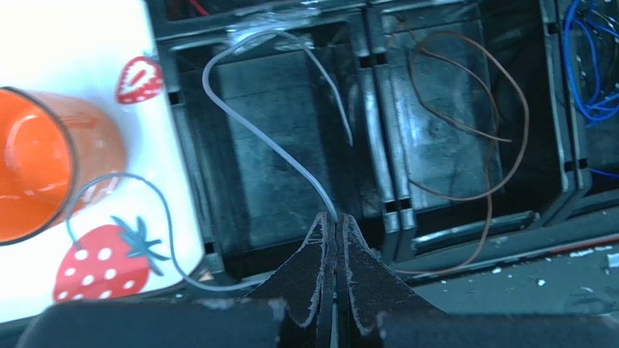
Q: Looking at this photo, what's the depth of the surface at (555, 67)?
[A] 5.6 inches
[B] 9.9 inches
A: [B]
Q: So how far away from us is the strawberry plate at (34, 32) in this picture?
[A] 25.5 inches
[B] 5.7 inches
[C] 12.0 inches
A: [C]
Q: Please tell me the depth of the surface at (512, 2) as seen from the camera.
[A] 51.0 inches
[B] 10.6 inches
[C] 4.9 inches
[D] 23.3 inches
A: [B]
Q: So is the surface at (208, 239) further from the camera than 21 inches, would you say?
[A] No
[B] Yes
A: [A]
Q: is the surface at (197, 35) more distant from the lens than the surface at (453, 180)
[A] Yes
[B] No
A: [B]
